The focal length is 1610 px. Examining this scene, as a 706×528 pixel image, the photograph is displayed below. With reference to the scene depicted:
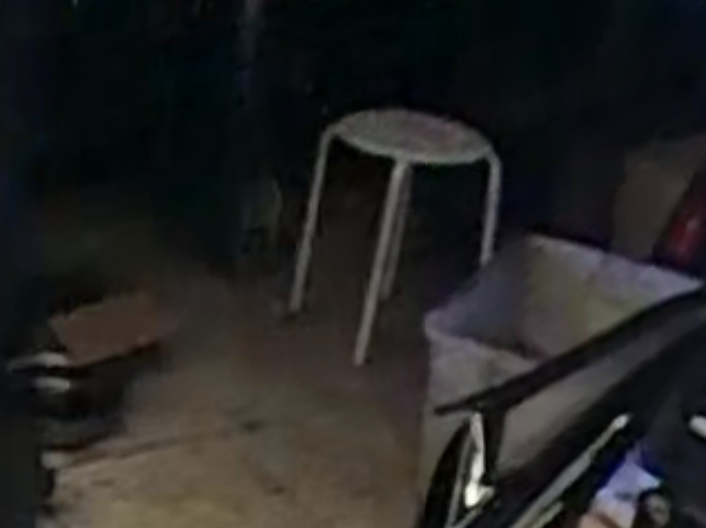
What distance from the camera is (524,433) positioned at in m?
1.771

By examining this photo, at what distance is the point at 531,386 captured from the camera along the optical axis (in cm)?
179.6

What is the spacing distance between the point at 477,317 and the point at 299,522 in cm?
50.6

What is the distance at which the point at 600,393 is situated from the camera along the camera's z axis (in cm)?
181.3

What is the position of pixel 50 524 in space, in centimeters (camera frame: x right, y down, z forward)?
(-49.4, 42.5, 260.3)

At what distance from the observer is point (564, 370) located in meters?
1.802

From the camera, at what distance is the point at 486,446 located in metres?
1.747

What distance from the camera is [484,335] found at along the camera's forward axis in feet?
9.729

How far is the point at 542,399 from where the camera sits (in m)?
1.773

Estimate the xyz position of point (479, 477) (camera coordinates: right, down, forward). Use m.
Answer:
(0.139, 0.234, 1.747)

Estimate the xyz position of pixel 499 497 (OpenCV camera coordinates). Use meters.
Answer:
(0.161, 0.257, 1.751)

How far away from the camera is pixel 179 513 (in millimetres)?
2749

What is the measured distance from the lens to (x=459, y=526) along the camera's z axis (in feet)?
5.663
